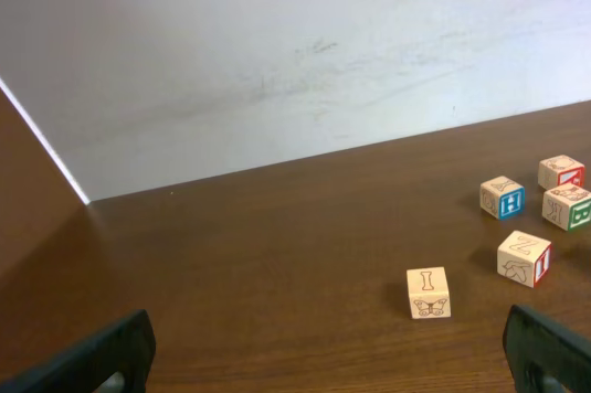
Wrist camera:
Query: Identify whether the lone bone-picture block is left or right of the gripper in the image.
Result: Right.
Query: tcp to the lone bone-picture block along the approach axis, how far
Result: 14.4 centimeters.
